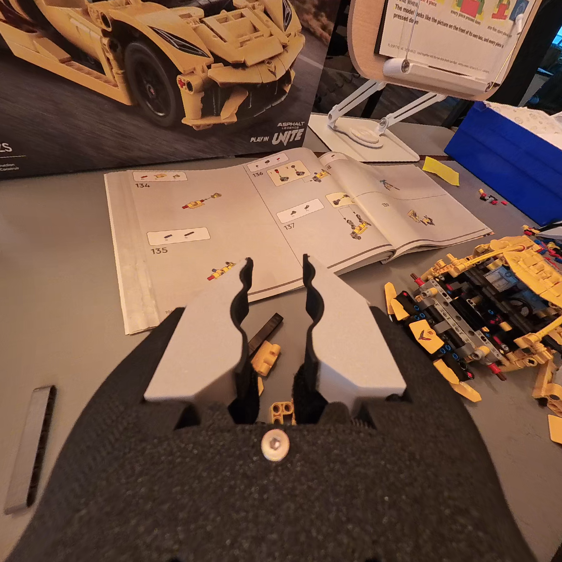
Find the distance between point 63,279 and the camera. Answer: 17.8 cm
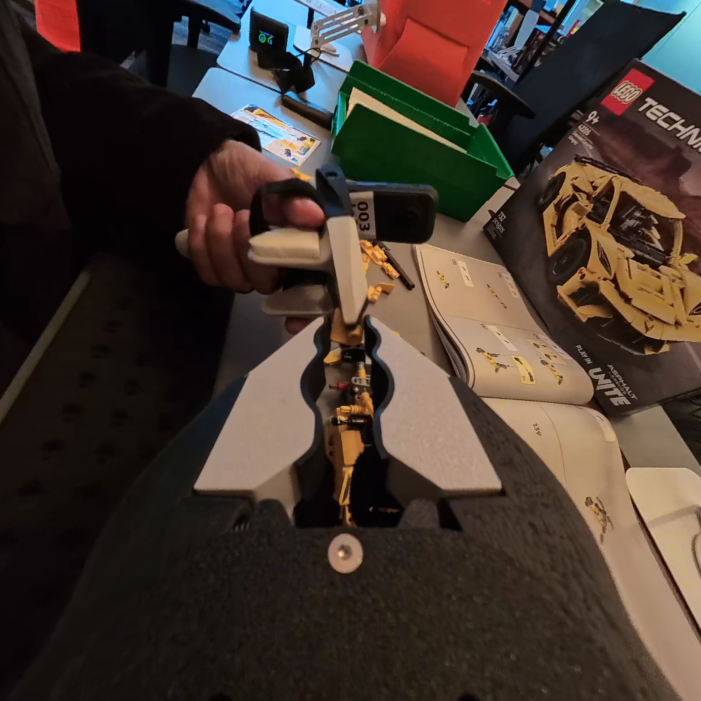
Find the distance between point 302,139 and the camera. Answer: 50.8 cm
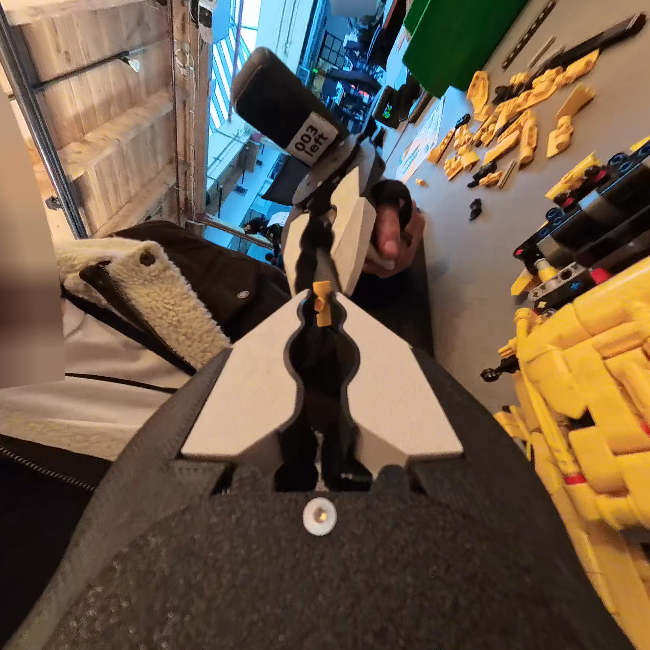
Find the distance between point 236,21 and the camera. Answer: 452.5 cm
